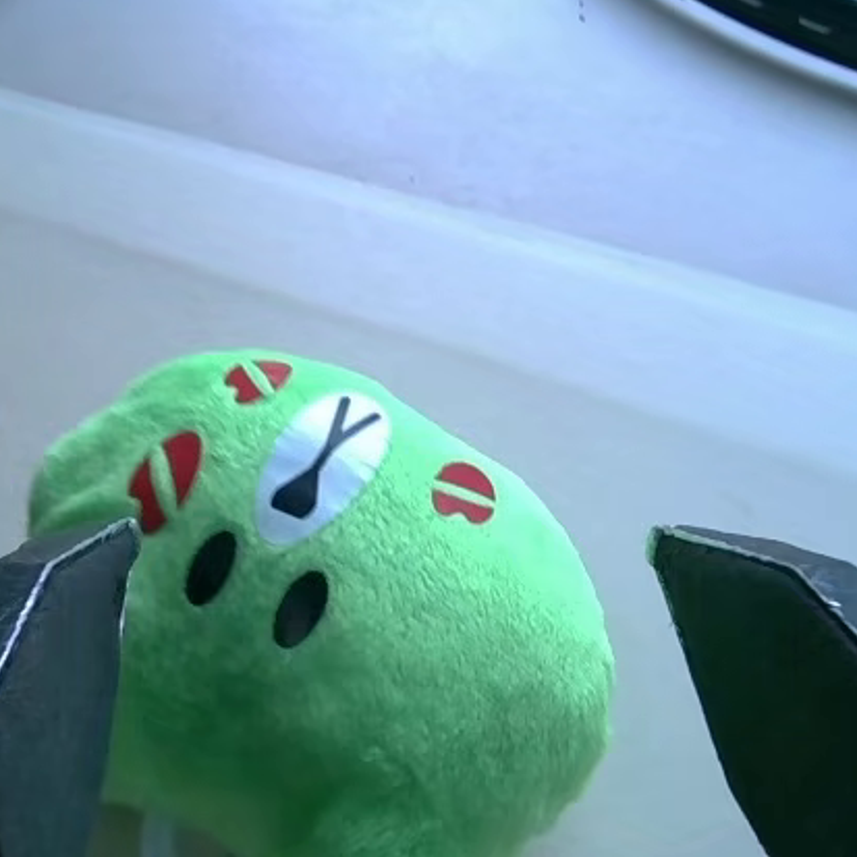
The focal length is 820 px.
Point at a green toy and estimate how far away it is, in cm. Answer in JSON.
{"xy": [368, 667], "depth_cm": 11.1}
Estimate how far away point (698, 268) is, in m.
0.238
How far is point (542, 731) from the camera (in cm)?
11.3
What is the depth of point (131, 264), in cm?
23.4
